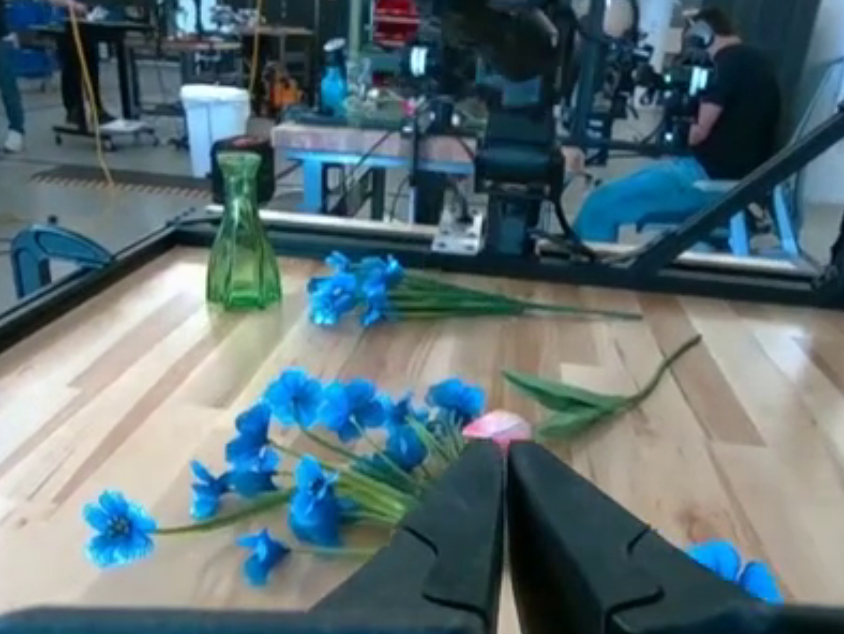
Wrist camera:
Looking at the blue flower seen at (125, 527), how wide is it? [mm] 25mm
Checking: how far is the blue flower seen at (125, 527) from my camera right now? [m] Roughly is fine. Close to 0.29m.
